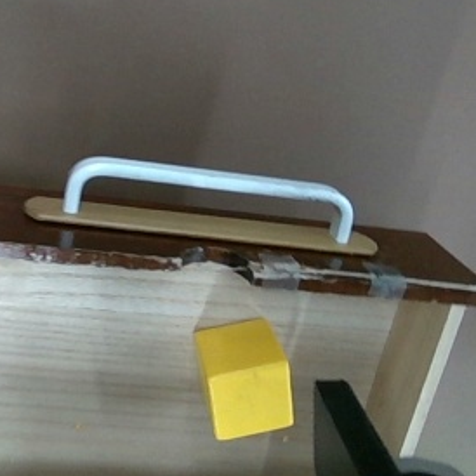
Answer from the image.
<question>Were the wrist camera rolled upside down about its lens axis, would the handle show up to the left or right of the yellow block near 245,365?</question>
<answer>right</answer>
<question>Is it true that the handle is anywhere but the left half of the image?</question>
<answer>no</answer>
